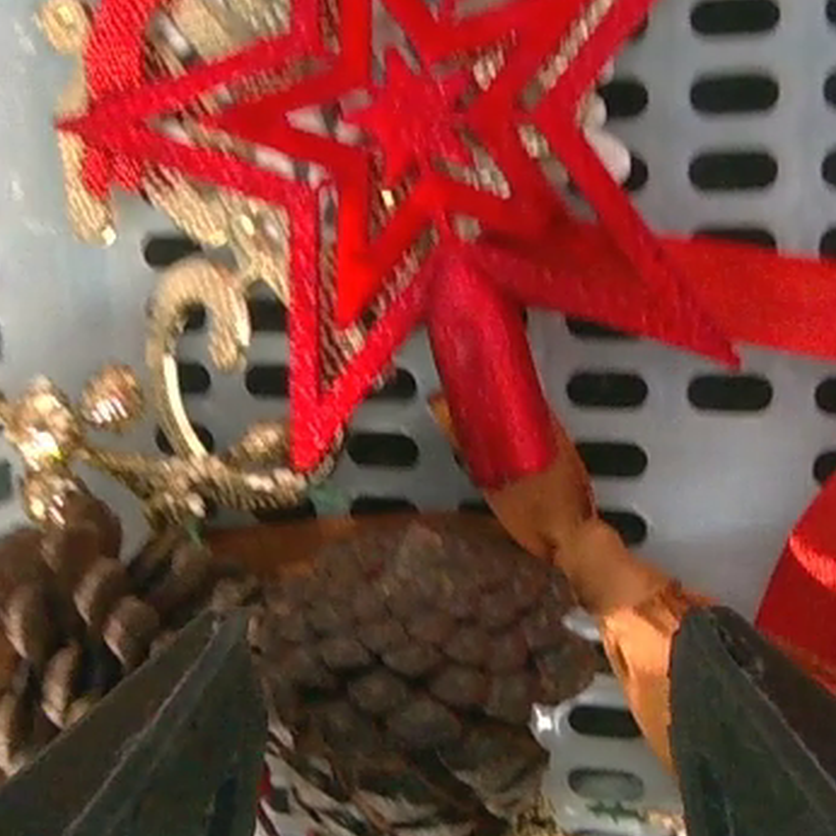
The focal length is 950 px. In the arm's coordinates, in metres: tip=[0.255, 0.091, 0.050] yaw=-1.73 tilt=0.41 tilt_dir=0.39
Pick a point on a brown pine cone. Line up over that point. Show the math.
Brown pine cone: at (409, 653)
Going straight down, the gripper lands at: (492, 607)
Gap right in the image ≈ -0.008 m
Gap up in the image ≈ -0.004 m
Image right, in the arm's axes = (cos(yaw), sin(yaw)) = (cos(-1.73), sin(-1.73)) = (-0.159, -0.987)
Image up, in the arm's axes = (-sin(yaw), cos(yaw)) = (0.987, -0.159)
Move = gap right × image right + gap up × image up = -0.008 × (-0.159, -0.987) + (-0.004) × (0.987, -0.159) = (-0.003, 0.009) m
Goal = tip + move = (0.255, 0.091) + (-0.003, 0.009) = (0.252, 0.100) m
Length of the move = √((-0.003)² + 0.009²) = 0.009 m
Lined up to begin with (within 0.02 m)? 0.009 < 0.02, so yes
